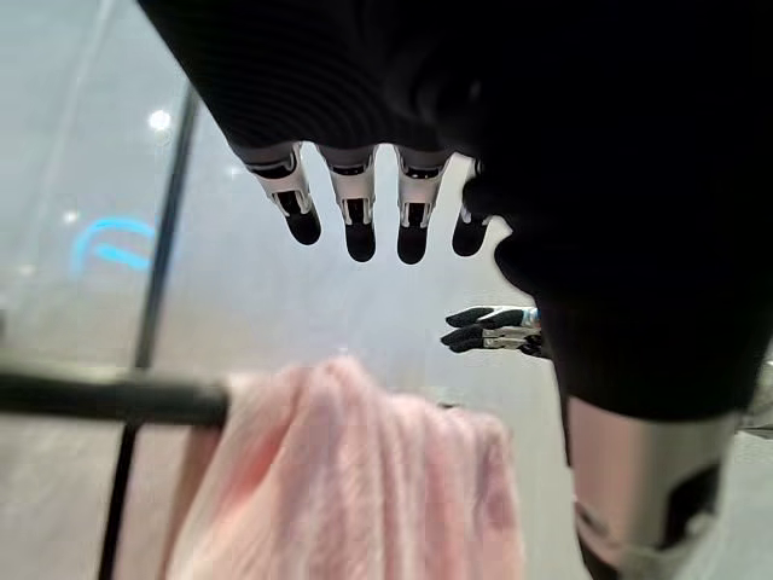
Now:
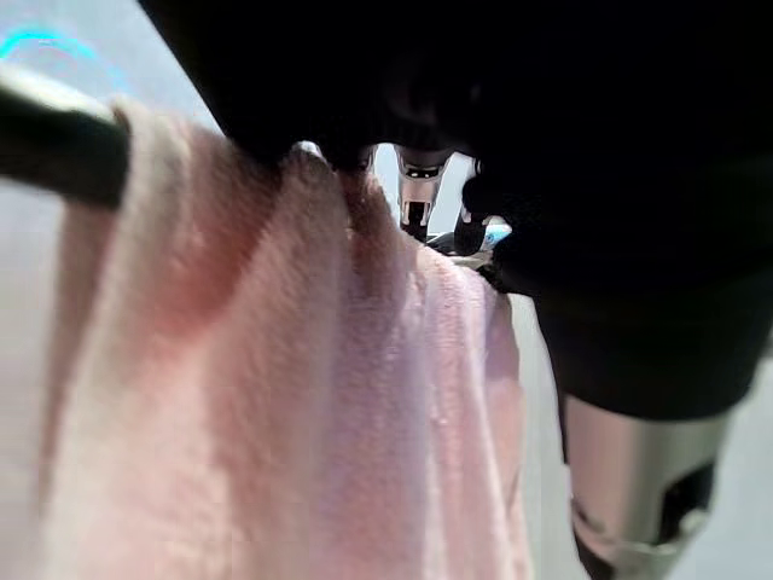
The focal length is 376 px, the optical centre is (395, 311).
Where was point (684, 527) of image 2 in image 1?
on the gripper
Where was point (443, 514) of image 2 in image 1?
out of view
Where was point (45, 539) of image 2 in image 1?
out of view
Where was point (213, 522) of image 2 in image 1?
out of view
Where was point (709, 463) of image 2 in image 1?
on the gripper
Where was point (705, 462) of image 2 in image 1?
on the gripper
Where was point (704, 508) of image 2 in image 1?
on the gripper
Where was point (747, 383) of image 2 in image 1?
on the gripper
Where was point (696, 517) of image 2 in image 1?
on the gripper
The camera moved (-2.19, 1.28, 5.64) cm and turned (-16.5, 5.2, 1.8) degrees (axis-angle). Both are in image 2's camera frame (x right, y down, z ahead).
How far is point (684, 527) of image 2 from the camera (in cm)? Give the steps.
Match in image 1: it moves with the camera, so can't triangulate
Depth ~ 9.6 cm
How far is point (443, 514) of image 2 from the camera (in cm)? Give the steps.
Match in image 1: out of view, so can't triangulate
Depth ~ 17.1 cm
